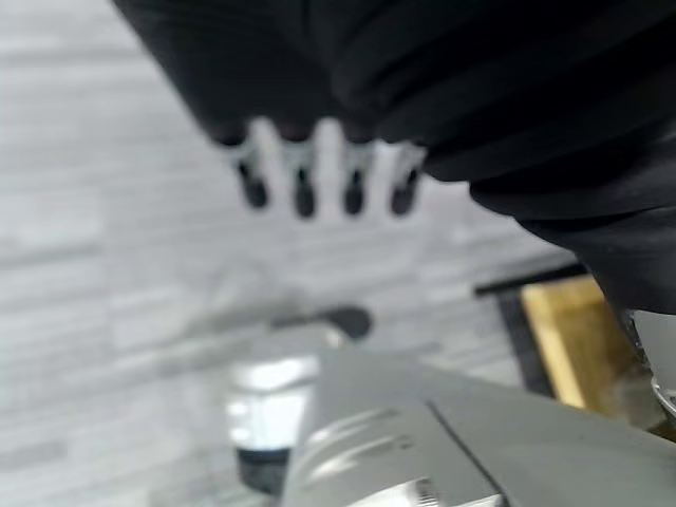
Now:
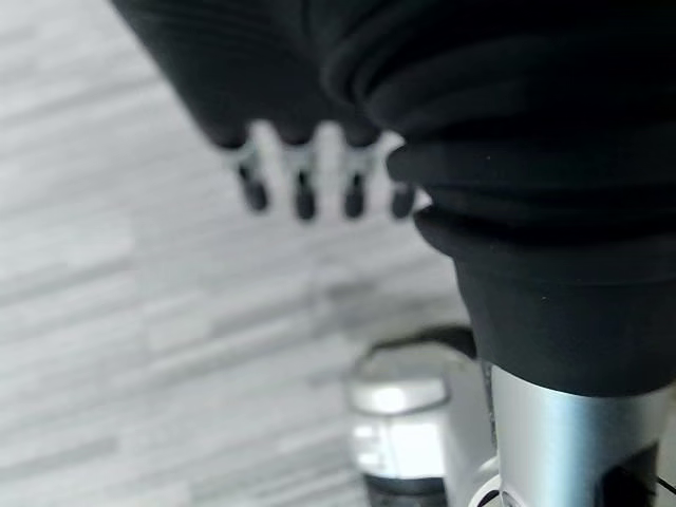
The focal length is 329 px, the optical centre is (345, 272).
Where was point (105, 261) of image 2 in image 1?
[66, 243]
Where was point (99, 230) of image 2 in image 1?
[62, 208]
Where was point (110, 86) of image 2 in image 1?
[89, 51]
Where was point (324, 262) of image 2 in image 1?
[310, 272]
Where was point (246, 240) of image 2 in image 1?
[232, 240]
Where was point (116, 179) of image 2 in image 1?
[88, 154]
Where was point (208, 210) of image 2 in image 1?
[193, 204]
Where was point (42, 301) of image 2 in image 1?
out of view
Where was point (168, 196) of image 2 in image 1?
[148, 183]
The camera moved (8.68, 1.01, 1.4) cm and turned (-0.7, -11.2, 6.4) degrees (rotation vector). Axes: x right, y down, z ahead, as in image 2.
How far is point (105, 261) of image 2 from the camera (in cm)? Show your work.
In image 1: (66, 243)
Lens distortion: small
Without the rotation = (66, 243) rotated by (0.7, 11.2, -6.4) degrees = (160, 267)
Disparity in x = 160 - 105 = 55 px
Pixels from centre = 160 - 345 = -185 px
Depth = (focal length * move right - pixels from centre * move ahead) / disparity = (329 * 8.68 - (-185) * 1.4) / 55 = (2855.72 - (-259)) / 55 = 3114.72 / 55 = 56.6 cm
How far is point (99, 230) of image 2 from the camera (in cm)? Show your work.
In image 1: (62, 208)
Lens distortion: small
Without the rotation = (62, 208) rotated by (0.7, 11.2, -6.4) degrees = (154, 237)
Disparity in x = 154 - 99 = 55 px
Pixels from centre = 154 - 345 = -191 px
Depth = (focal length * move right - pixels from centre * move ahead) / disparity = (329 * 8.68 - (-191) * 1.4) / 55 = (2855.72 - (-267.4)) / 55 = 3123.12 / 55 = 56.8 cm
